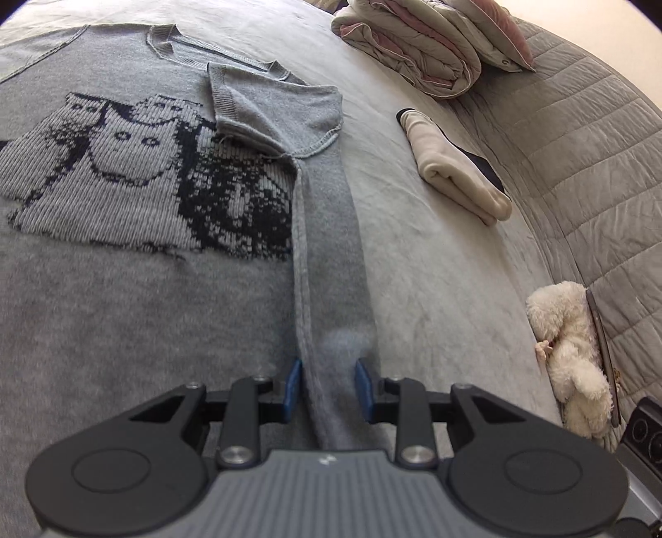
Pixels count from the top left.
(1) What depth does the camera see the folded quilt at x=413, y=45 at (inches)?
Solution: 28.4 inches
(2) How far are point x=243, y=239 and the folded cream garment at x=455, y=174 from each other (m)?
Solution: 0.345 metres
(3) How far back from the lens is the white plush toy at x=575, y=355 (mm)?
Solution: 378 millimetres
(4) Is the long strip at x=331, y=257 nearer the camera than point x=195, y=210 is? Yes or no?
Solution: No
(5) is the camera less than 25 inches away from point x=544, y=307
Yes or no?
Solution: Yes
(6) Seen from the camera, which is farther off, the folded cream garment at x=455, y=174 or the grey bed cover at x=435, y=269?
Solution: The folded cream garment
